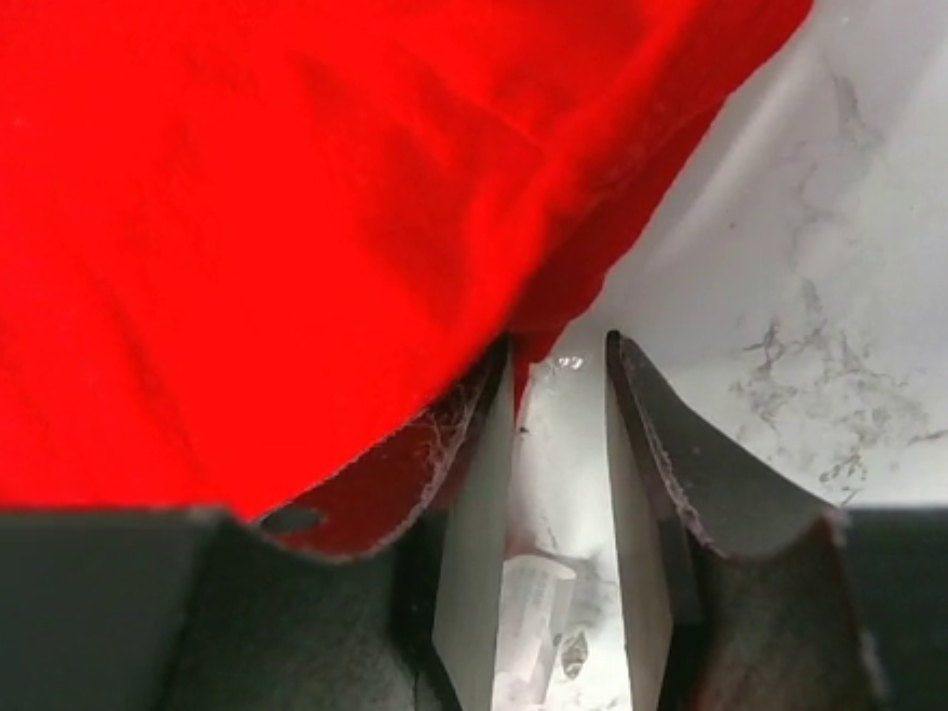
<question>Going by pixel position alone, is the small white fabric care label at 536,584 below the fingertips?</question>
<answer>Yep.</answer>
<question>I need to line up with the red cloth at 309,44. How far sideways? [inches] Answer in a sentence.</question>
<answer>The sideways correction needed to align the end effector with the red cloth at 309,44 is 1.5 inches to the left.</answer>
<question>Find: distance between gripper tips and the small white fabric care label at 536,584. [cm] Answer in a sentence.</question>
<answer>The straight-line distance between the gripper tips and the small white fabric care label at 536,584 is 5.7 centimeters.</answer>
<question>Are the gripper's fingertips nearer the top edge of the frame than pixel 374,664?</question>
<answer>Yep.</answer>
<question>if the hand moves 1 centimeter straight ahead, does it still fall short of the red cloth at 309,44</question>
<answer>Yep</answer>
